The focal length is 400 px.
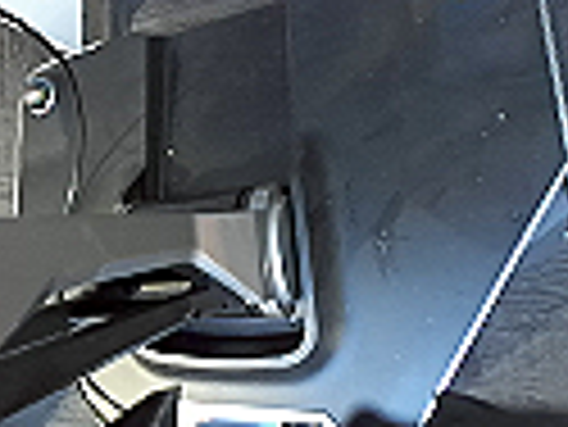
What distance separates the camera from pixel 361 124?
41.5 centimetres

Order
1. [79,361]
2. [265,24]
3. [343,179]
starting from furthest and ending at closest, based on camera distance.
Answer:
[265,24] → [343,179] → [79,361]

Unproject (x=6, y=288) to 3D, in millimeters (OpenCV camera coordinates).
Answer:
(-95, 26, 125)

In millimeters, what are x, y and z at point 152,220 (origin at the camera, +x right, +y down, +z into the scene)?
(-73, 4, 215)

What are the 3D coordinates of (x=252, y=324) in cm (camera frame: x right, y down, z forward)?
(-3.7, 13.0, 45.9)

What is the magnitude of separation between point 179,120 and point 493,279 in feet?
1.296

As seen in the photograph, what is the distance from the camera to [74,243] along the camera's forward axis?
158 mm

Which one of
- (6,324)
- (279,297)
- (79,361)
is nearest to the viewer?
(6,324)

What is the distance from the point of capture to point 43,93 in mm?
528

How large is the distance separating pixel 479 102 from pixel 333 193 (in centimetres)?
15.4

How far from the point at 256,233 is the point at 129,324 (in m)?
0.141

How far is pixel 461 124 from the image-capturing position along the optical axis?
1.279 feet

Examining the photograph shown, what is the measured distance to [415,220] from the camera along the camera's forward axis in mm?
390

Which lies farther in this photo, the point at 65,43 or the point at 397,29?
the point at 65,43

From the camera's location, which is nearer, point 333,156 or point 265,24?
point 333,156

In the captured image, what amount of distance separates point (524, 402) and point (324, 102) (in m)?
0.557

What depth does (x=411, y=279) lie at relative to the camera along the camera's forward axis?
1.264ft

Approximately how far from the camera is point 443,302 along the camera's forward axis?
37.6 centimetres

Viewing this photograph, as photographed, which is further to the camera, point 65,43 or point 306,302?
point 65,43

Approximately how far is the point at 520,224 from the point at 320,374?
0.743 ft

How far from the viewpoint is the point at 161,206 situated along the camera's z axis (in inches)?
15.06

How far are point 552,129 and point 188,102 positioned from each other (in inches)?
15.47

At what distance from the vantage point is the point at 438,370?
371 millimetres
